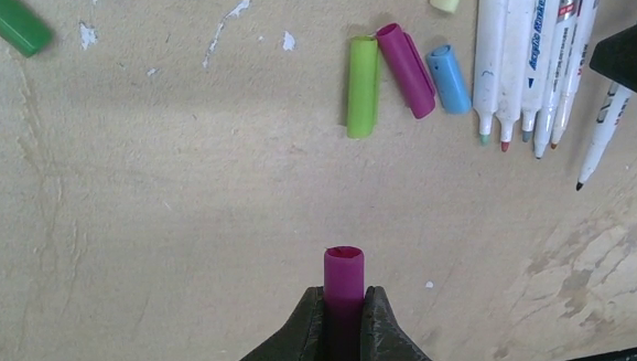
Going by depth from the camera, is pixel column 434, row 138 the nearer one relative to pixel column 493, row 3? (Y/N)
N

For the log: distance between pixel column 197, row 272 and pixel column 493, row 3 (cm)? Number only.
18.2

Where along the depth axis is pixel column 197, row 272, counting from the camera (cm)? Number only.
23.7

Pixel column 414, row 99 — depth (cm)? Number only.
21.1

What depth does the camera see pixel column 567, row 147 at (cm)? Number only.
25.7

What's the distance to pixel column 481, row 142 from the camera position (cm)? Number only.
24.0

